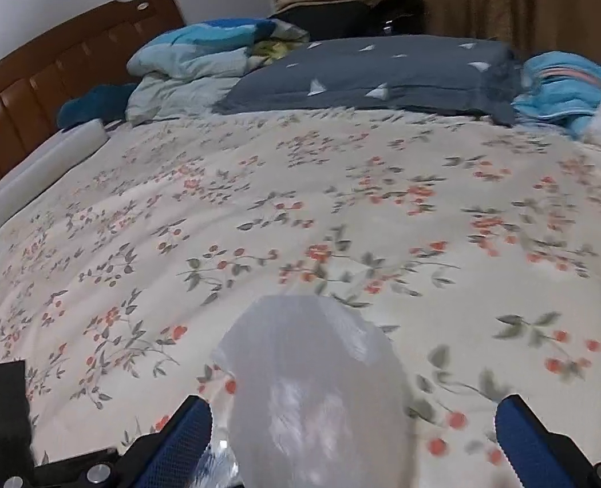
> How far away from the viewer does the spot at (234, 31) sit (cm)?
The depth of the spot at (234, 31) is 88.4 centimeters.
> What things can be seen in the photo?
a floral bedsheet, pillows, folded fabrics, a whitish translucent object, a headboard and gripper fingers
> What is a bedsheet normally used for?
covering a mattress
> Looking at this photo, is the spot at (364, 169) farther from the camera than the spot at (153, 95)? Yes or no?
no
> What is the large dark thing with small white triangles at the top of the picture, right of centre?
a grey pillow
> Which object, the spot at (586, 145) or the grey pillow at (372, 76), has more distance to the camera?
Comparing the spot at (586, 145) with the grey pillow at (372, 76), the object at greater depth is the grey pillow at (372, 76).
> Guess how far the spot at (421, 28) is from the lens. In cm, please.
Judging by eye, the spot at (421, 28) is 138.8 centimeters from the camera.
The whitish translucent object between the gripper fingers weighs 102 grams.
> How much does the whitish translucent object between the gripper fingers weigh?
102 grams
